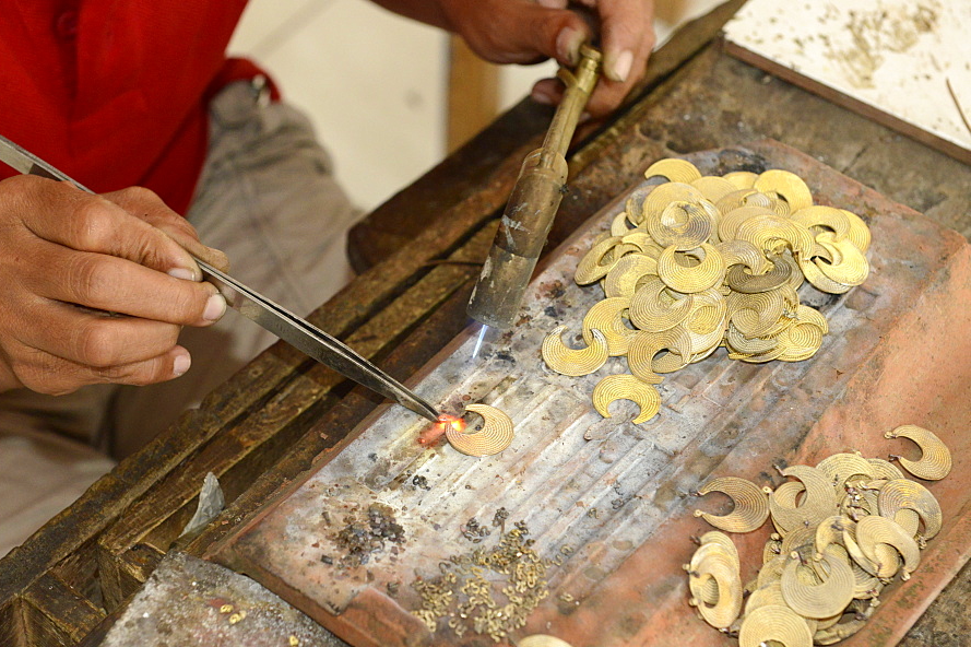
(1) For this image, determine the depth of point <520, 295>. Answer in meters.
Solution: 0.503
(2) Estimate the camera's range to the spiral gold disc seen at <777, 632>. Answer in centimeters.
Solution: 44.9
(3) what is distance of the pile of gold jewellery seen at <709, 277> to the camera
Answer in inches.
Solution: 19.7
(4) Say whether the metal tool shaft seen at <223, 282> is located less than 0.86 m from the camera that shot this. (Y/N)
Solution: Y
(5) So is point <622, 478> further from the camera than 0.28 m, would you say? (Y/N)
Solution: Y
